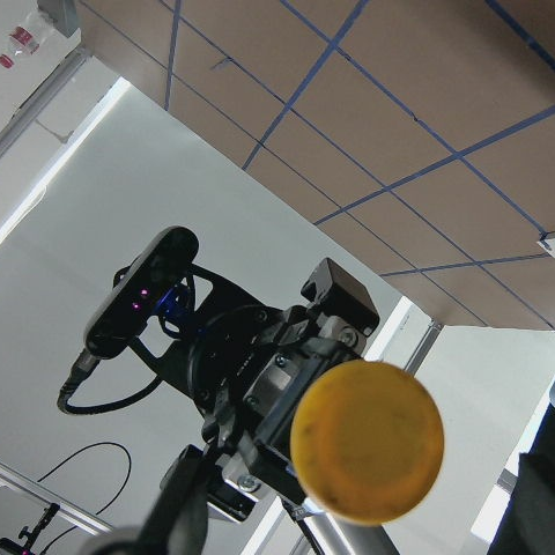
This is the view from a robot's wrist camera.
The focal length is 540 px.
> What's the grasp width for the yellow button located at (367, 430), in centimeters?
4.1 cm.
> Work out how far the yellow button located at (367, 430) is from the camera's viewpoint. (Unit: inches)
5.6 in.
